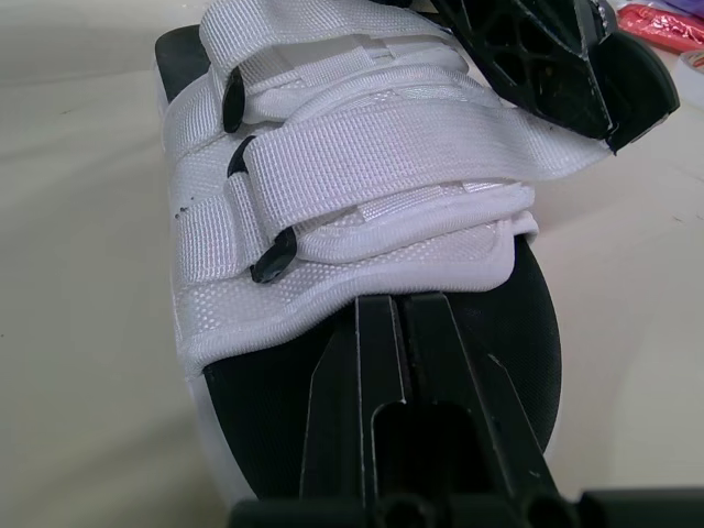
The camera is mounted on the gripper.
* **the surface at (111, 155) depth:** 17 cm.
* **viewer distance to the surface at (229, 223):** 10 cm.
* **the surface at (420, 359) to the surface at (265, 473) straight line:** 4 cm.
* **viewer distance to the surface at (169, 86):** 16 cm.
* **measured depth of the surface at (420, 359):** 7 cm.
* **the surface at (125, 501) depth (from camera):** 8 cm.
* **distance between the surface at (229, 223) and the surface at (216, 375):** 3 cm.
